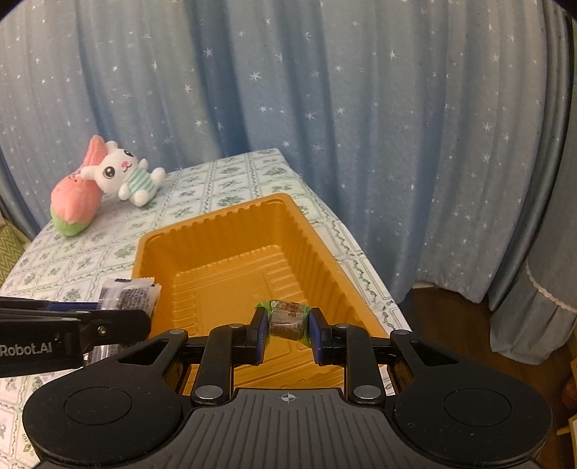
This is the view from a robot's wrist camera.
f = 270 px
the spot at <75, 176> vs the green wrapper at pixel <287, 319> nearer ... green wrapper at pixel <287, 319>
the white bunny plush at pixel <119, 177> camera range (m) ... 0.500
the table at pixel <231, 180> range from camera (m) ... 0.585
